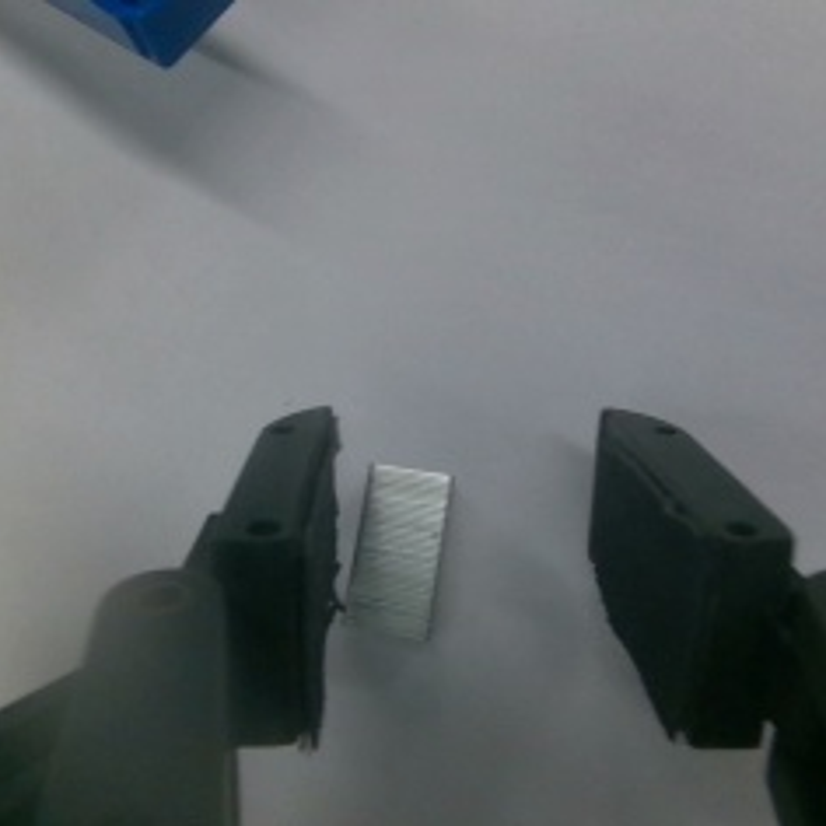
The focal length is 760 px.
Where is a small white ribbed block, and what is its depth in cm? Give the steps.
Position in the image: (407, 505)
Opposite edges: (385, 631), (412, 469)
Apparent span = √((412 - 385)² + (631 - 469)²) = 164 px
True span ≈ 2.4 cm
Distance from the camera = focal length × true span / apparent span = 760 × 2.4 / 164 = 11.1 cm
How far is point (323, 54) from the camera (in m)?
0.139
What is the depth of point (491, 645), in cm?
11.3
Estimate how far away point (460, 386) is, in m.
0.123
